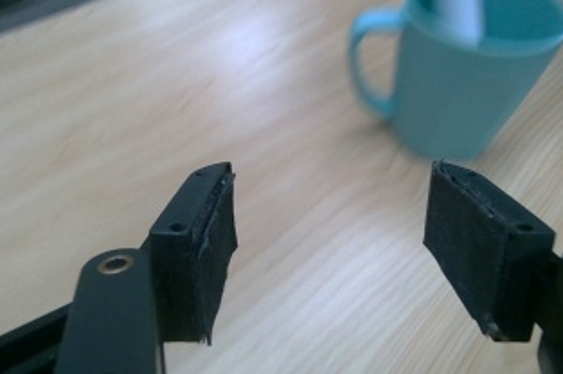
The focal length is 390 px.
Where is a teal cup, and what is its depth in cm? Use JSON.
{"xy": [463, 83], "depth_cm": 22.2}
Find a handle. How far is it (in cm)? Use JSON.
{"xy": [380, 20], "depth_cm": 23.4}
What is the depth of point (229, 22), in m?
0.38
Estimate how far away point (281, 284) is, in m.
0.22
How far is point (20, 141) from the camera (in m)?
0.29
